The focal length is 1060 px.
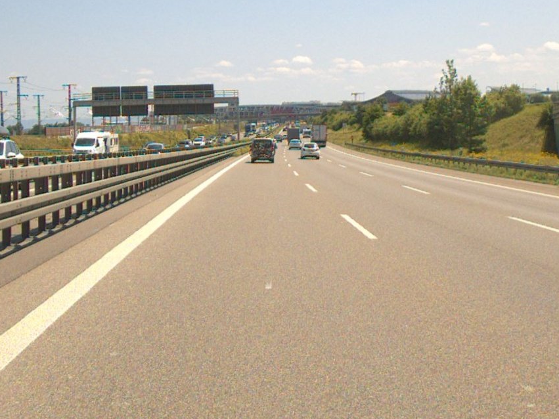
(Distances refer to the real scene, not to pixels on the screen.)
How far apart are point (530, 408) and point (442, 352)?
1628 millimetres

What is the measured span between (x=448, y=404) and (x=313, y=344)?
207 cm

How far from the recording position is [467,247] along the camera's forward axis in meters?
16.1

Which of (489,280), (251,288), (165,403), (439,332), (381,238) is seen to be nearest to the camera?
(165,403)

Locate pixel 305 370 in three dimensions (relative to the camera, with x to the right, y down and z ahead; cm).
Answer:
(17, 104, 728)

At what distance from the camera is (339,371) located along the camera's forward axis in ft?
23.7

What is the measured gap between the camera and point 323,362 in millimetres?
7519

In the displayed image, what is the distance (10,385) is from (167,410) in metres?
1.19

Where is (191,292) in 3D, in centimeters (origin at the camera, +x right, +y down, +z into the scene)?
(-90, 81, 1092)

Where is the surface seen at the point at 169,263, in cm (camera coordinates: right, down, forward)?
(-141, 65, 1357)

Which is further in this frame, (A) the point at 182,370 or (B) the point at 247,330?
(B) the point at 247,330

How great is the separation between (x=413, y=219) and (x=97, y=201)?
25.2 ft

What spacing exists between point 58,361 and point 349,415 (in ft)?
7.93

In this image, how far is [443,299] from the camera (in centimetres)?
1066

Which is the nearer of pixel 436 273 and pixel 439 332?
pixel 439 332

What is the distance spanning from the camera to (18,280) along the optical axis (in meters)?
11.7

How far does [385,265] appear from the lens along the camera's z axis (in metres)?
13.5

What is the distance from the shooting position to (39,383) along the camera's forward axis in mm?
6730

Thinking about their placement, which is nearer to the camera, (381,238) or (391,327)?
(391,327)

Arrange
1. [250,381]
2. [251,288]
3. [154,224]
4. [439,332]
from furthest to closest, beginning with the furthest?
[154,224] → [251,288] → [439,332] → [250,381]

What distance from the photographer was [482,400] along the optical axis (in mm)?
6506

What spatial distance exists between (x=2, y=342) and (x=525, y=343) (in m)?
4.03

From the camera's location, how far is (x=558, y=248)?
1611 cm
